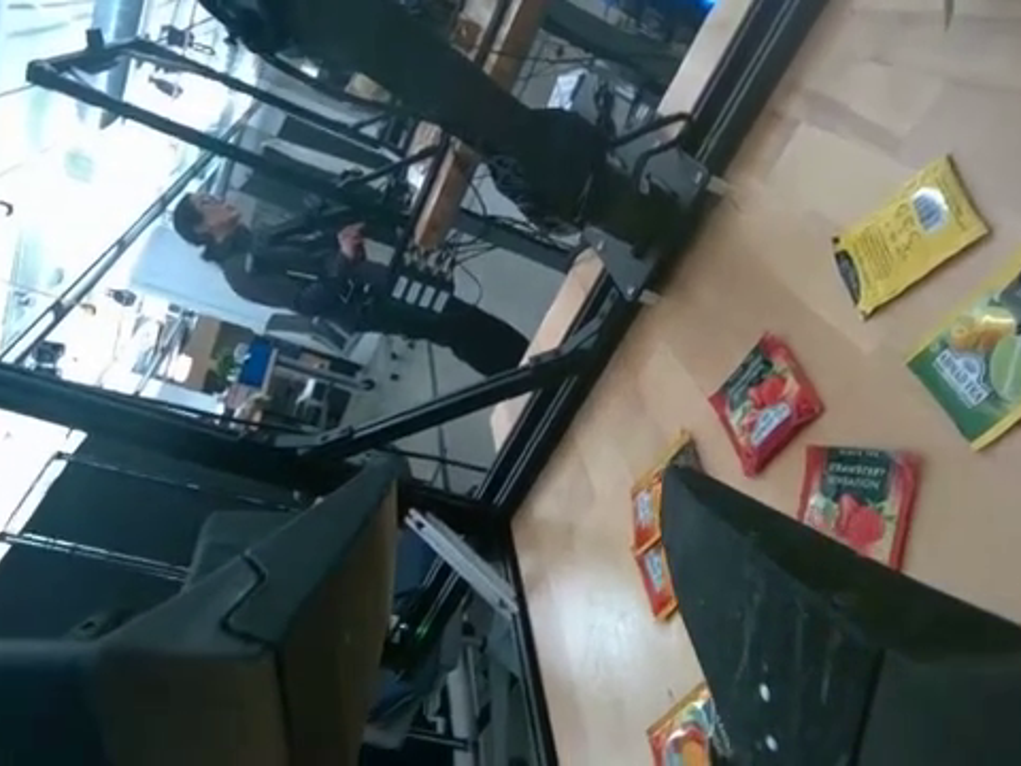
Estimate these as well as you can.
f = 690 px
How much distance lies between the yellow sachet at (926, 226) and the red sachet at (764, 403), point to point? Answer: about 13.3cm
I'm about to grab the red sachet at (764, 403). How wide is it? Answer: about 6.3cm
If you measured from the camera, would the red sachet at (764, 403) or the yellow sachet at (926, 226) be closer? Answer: the yellow sachet
